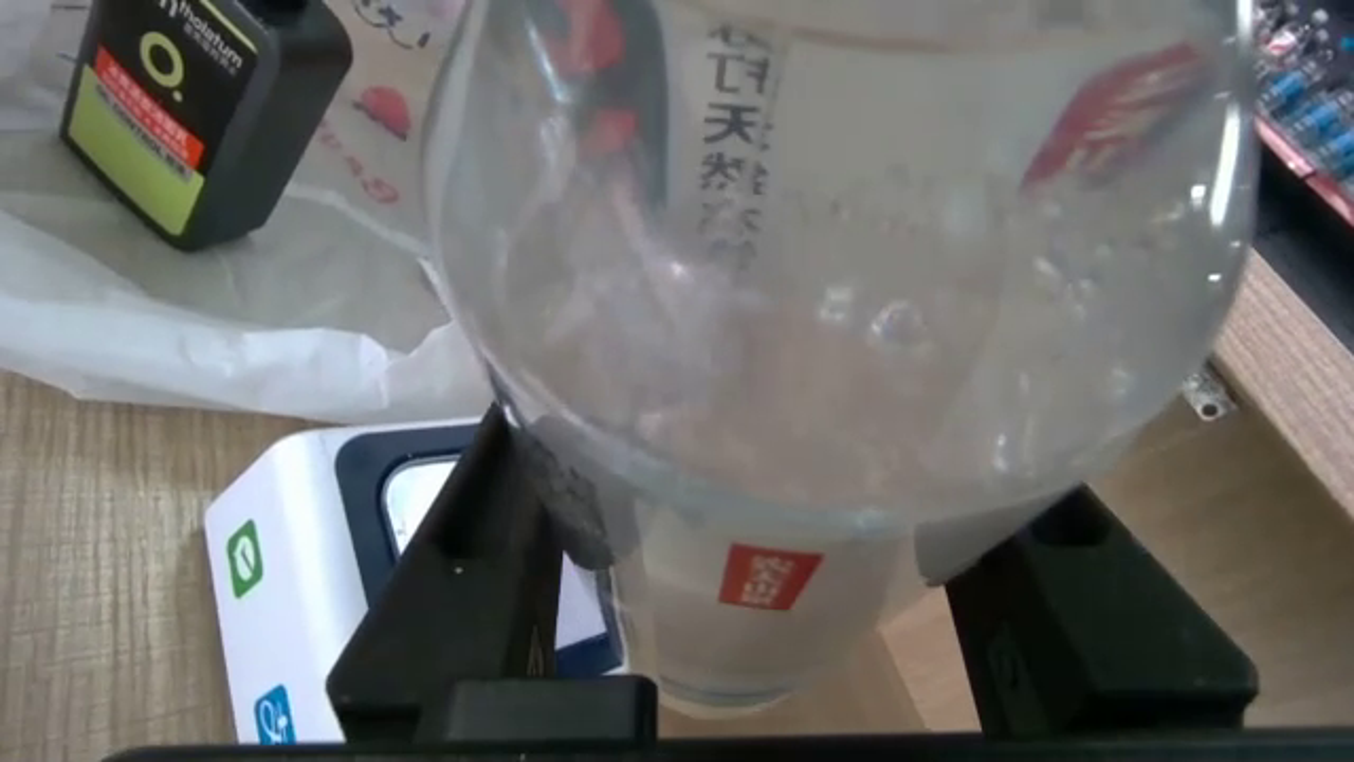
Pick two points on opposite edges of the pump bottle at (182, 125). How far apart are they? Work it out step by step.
Actual size ≈ 8.9 cm
Edges: (60, 125), (316, 125)
Size in the image = 316 − 60 = 256 px
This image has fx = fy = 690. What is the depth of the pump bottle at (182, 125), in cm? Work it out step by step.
Distance from the camera = focal length × actual size / size in the image = 690 × 8.9 / 256 = 24.0 cm
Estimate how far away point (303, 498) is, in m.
0.174
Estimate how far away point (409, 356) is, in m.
0.232
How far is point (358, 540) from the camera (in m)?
0.173
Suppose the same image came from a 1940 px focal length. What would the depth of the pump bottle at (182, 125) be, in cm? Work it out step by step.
Distance from the camera = focal length × actual size / size in the image = 1940 × 8.9 / 256 = 67.4 cm
